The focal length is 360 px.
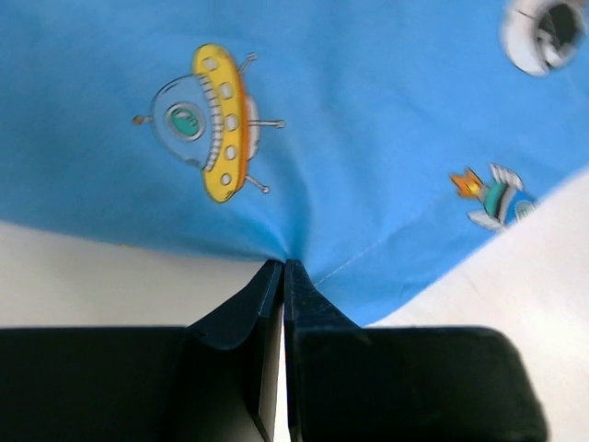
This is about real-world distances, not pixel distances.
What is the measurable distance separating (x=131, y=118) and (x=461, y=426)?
0.14 meters

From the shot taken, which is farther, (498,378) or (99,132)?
(99,132)

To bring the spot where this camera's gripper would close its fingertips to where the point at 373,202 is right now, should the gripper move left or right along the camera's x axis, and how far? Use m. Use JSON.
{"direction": "right", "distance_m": 0.035}

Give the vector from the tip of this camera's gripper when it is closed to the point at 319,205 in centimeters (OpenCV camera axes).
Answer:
(1.5, -2.4, -1.1)

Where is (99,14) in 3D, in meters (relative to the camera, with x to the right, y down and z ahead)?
(-0.071, -0.076, 0.127)

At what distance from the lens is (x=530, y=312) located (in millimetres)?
172

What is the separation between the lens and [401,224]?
0.14 metres

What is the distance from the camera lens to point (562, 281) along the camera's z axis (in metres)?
0.17

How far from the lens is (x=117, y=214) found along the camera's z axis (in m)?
0.14

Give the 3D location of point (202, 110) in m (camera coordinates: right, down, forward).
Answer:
(-0.035, -0.043, 0.133)

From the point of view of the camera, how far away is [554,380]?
18.2cm

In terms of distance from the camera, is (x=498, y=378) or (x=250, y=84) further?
(x=250, y=84)

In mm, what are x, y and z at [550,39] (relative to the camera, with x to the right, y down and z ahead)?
(99, -73, 139)

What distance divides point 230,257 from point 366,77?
8.7cm

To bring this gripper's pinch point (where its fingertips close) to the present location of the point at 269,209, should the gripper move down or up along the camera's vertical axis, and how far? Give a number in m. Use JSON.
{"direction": "up", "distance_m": 0.023}

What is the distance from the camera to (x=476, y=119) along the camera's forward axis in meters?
0.14

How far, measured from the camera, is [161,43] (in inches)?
5.10

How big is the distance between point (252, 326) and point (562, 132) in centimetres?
14.7

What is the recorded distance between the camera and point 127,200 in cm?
13.8

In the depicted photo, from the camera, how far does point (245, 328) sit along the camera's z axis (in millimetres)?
78

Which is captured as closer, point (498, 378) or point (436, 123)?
point (498, 378)

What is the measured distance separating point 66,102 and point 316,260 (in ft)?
0.36

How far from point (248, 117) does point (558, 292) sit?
0.17 meters

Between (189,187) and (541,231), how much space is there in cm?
15.3

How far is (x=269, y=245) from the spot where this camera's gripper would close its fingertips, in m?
0.01
